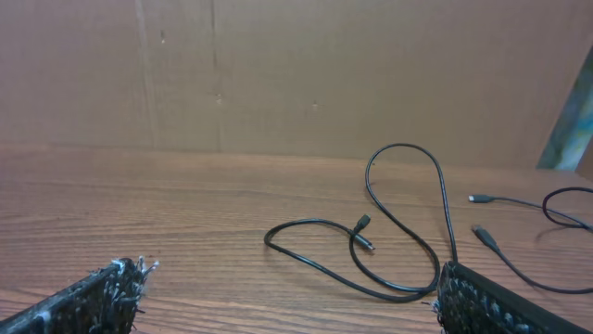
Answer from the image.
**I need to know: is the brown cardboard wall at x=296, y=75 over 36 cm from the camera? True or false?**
true

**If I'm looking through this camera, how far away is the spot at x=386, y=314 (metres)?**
I'd say 0.294 m.

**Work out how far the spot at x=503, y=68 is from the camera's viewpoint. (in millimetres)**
Looks like 552 mm.

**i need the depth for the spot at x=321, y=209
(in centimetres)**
I'd say 45.9 cm.

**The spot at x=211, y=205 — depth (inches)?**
The spot at x=211, y=205 sits about 18.1 in away.

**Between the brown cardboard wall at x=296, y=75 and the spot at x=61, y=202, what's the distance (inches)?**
Looks like 17.5 in.

